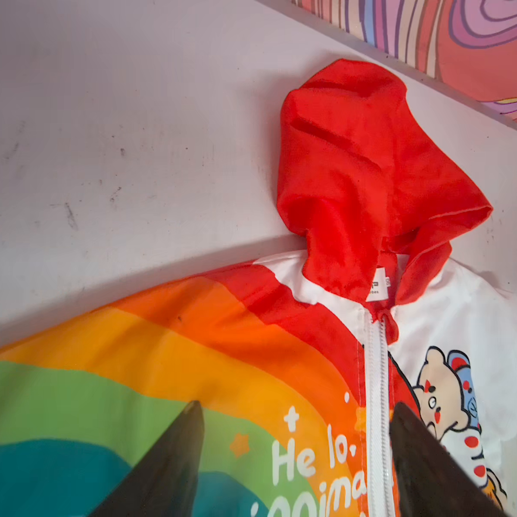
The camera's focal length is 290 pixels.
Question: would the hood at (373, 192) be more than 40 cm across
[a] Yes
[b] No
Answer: b

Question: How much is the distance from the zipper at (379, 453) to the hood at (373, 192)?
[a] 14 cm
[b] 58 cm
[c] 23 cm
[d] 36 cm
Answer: c

